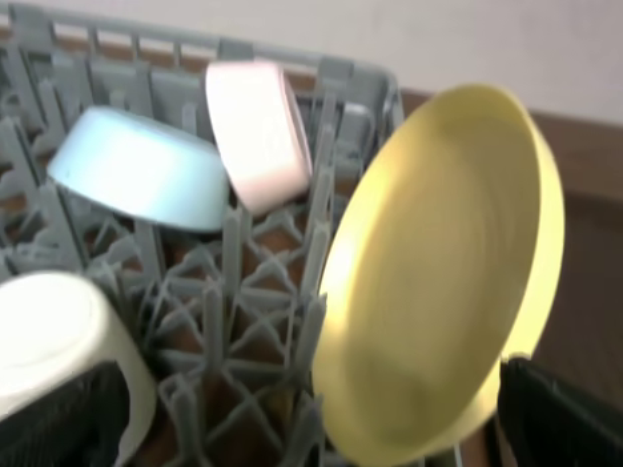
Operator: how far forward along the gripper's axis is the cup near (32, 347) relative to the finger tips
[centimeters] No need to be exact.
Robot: roughly 6 cm
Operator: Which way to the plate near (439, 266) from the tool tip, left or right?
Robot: right
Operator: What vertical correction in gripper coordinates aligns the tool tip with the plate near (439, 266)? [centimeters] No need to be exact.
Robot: down 4 cm
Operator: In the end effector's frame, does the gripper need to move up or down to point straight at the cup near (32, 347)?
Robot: down
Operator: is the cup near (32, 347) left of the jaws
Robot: yes
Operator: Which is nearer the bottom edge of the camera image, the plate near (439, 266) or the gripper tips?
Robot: the gripper tips
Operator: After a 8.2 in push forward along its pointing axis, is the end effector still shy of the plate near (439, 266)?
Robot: no
